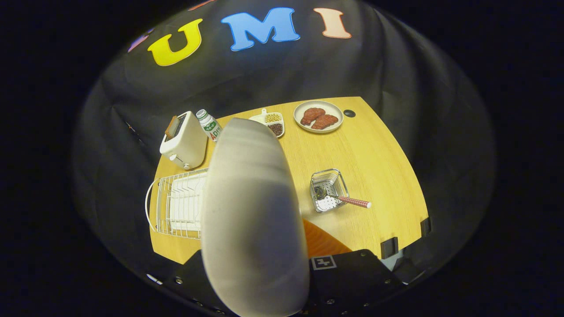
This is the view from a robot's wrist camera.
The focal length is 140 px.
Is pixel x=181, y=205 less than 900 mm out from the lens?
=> Yes.
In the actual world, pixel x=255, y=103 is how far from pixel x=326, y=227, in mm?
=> 755 mm.
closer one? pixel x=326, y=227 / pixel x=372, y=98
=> Pixel x=326, y=227.
